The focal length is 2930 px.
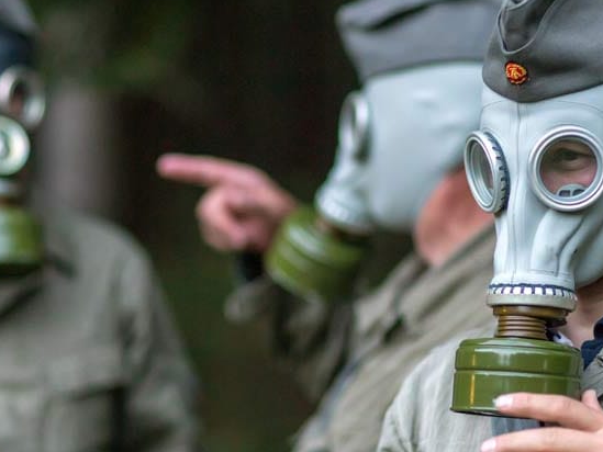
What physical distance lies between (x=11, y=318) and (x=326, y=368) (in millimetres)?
956

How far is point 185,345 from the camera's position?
12.2 meters

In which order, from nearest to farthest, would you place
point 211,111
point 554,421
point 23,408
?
point 554,421 → point 23,408 → point 211,111

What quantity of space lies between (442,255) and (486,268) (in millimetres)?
306

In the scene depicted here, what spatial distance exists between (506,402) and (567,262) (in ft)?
1.14

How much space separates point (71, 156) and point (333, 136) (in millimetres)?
1991

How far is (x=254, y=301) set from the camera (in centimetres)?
804

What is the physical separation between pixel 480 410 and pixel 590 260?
0.31 meters

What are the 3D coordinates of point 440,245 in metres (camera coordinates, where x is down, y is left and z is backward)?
(0.04, -0.31, -6.57)

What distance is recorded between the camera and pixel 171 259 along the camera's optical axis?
1268cm

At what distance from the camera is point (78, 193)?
13.0 m

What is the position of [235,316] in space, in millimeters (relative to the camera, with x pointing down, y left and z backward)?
(252, 183, -8162)

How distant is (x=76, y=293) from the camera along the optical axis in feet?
25.2

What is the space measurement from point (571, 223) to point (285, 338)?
4048 millimetres

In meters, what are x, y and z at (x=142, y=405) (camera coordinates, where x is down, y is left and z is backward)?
(0.47, 0.42, -7.69)

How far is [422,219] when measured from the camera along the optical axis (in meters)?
6.53

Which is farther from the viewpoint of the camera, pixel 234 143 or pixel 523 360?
pixel 234 143

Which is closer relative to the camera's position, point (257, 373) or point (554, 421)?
point (554, 421)

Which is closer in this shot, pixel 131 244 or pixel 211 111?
pixel 131 244

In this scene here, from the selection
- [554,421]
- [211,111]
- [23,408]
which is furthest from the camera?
[211,111]

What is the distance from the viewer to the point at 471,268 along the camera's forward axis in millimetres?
6328

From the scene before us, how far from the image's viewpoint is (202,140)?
1230 centimetres

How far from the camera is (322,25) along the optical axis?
11207 millimetres
